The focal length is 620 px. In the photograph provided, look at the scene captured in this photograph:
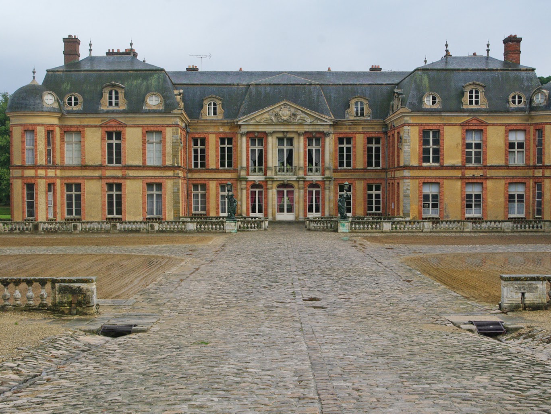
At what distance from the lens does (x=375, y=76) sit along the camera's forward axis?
47681 millimetres

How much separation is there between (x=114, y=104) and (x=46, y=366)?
111ft

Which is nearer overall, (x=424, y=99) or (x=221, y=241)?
(x=221, y=241)

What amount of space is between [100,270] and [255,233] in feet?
53.0

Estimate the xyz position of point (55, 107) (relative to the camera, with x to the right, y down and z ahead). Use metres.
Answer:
(-13.96, -6.33, 39.70)

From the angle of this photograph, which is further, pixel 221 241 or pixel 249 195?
pixel 249 195

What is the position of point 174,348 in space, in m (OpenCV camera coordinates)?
(-1.51, 2.12, 9.34)

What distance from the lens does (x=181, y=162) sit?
4150 centimetres

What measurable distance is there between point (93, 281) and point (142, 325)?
182cm

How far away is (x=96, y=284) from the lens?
16.0 m

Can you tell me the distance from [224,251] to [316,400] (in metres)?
17.9

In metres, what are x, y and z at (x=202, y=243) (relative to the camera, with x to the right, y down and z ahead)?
(-3.29, 1.65, 28.22)

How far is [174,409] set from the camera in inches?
253

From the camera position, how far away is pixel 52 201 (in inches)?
1570

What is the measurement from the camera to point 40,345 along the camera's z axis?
30.9 ft

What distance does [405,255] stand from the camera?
23.0 metres

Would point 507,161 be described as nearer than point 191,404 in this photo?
No

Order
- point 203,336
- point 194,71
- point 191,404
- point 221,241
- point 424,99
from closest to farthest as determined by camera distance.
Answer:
point 191,404 < point 203,336 < point 221,241 < point 424,99 < point 194,71

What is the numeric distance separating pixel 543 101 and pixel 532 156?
3.49 metres

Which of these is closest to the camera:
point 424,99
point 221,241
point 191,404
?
point 191,404

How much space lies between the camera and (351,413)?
6229mm

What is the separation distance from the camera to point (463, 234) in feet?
110

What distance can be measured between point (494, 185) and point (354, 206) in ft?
31.9
